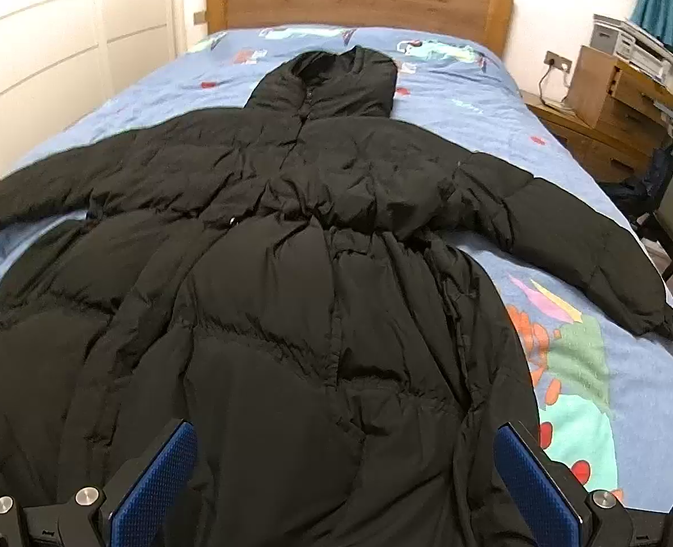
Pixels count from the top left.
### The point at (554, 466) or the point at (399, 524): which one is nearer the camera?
The point at (554, 466).

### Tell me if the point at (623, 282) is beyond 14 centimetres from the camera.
Yes.

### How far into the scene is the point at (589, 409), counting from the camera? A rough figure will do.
23 centimetres.

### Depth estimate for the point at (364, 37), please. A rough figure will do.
117 centimetres.

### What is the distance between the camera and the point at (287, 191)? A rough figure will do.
36 centimetres.

